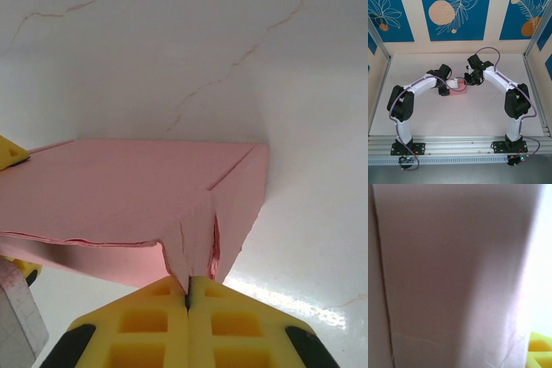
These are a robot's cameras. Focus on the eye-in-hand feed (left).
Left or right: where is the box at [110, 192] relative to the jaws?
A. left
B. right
A. left
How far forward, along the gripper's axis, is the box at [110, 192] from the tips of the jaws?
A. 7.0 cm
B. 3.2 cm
B. 3.2 cm
